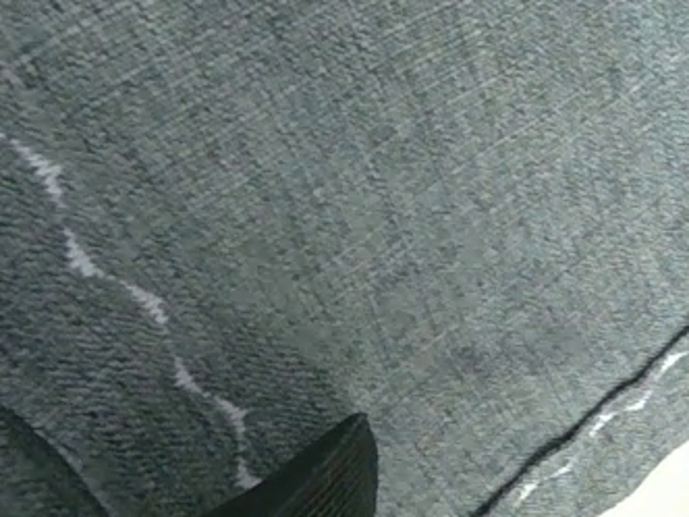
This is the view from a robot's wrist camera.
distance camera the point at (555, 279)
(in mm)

Roughly 172 millimetres.

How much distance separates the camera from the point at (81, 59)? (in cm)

Roughly 12.5 centimetres.

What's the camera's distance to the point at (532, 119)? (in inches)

Roughly 6.3 inches.

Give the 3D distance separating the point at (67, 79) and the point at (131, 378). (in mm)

Roughly 41 millimetres.

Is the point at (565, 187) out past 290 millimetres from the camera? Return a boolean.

False

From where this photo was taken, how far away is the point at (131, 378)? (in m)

Roughly 0.135 metres.

